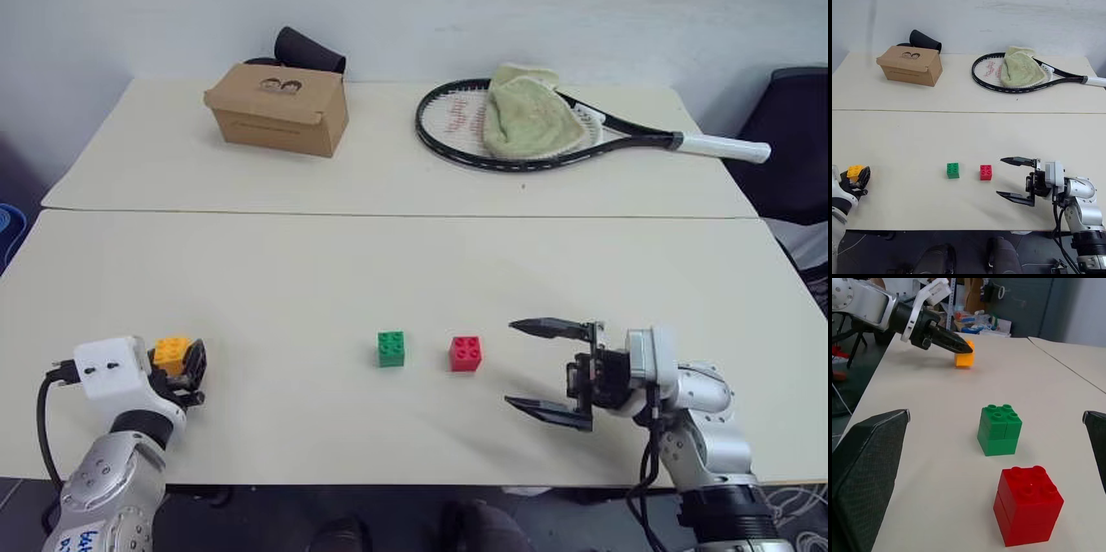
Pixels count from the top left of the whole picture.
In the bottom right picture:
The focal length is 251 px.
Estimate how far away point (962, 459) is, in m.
0.235
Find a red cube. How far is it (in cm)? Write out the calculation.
Pixel: (1028, 504)
Opposite edges: (1023, 468), (1033, 542)
Apparent size = √((1033 − 1023)² + (542 − 468)²) = 75 px
Real size ≈ 4.8 cm
Distance = focal length × real size / apparent size = 251 × 4.8 / 75 = 16.1 cm
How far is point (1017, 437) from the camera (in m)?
0.242
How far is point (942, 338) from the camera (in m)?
0.406
